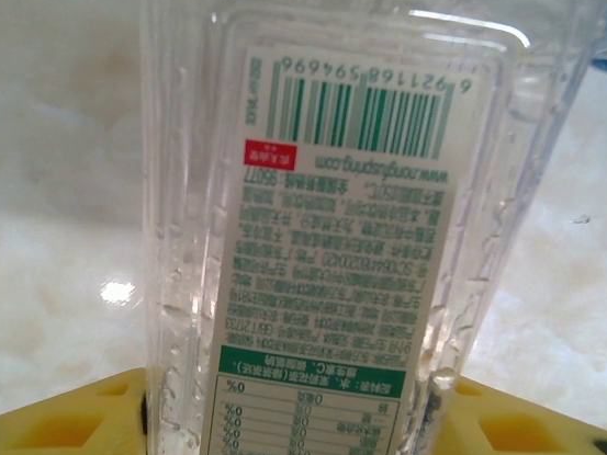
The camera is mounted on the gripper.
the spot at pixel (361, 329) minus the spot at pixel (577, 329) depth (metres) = -0.100
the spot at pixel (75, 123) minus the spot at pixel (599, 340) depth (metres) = -0.051
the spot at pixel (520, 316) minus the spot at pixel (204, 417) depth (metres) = 0.092
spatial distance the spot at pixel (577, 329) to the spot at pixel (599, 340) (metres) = 0.012
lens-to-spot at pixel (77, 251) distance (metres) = 0.134
